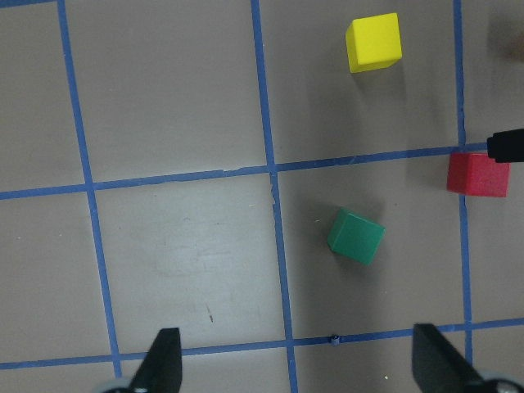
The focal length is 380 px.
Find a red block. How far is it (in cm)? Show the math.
Pixel: (476, 175)
Edges: (477, 195), (480, 153)
Size in pixels = √((480 - 477)² + (195 - 153)²) = 42 px
Physical size ≈ 4.8 cm
Depth = focal length · physical size / size in pixels = 380 · 4.8 / 42 = 43.4 cm
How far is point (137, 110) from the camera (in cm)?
48.3
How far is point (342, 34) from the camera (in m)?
0.466
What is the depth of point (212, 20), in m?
0.468
